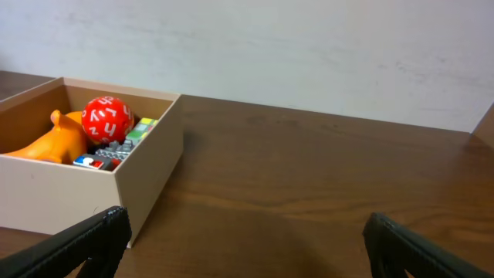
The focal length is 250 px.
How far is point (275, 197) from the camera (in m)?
0.350
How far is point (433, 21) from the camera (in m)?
0.503
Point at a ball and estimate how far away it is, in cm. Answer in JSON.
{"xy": [106, 115], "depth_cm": 31.3}
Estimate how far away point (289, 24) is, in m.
0.522
